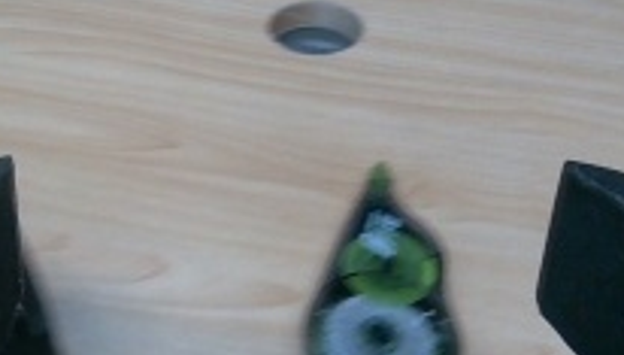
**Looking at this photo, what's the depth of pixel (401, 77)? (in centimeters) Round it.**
32 cm

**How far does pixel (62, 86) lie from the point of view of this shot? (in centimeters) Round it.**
31 cm

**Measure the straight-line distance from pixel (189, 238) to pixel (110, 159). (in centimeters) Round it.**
6 cm

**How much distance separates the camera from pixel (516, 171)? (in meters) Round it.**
0.29 m

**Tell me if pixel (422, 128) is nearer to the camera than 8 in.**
No

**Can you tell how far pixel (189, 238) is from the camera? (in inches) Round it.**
10 in

